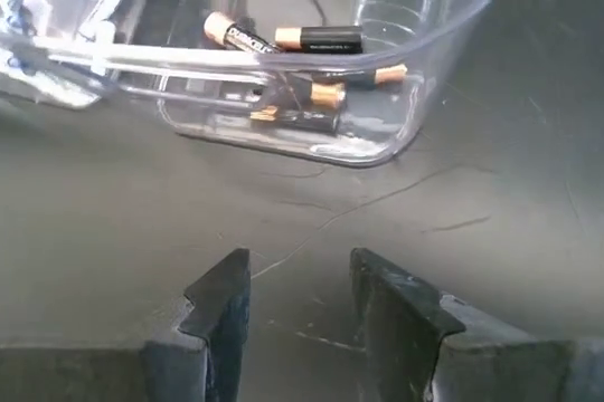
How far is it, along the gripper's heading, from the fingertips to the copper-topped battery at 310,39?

Roughly 11 cm.

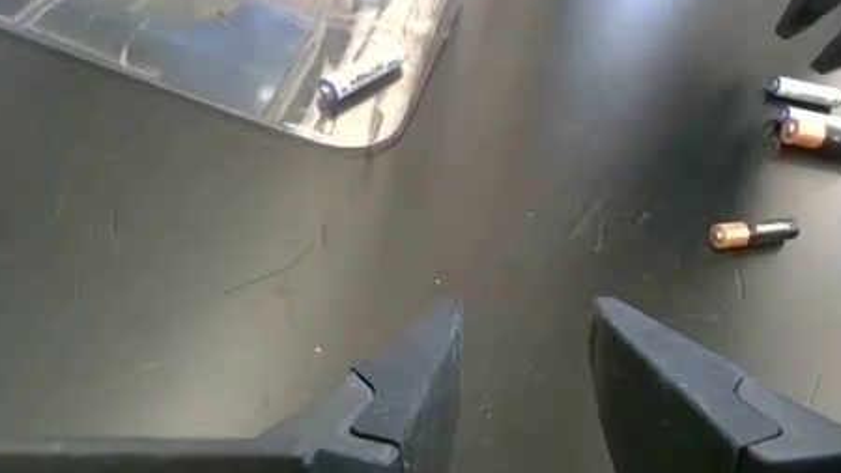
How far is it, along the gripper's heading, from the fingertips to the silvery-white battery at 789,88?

Roughly 24 cm.

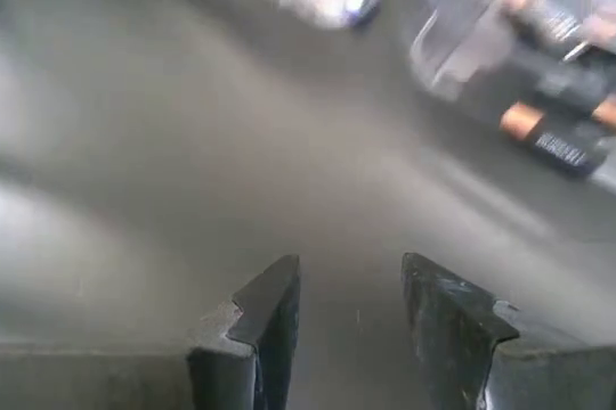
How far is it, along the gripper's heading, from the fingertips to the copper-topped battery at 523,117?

Roughly 8 cm.

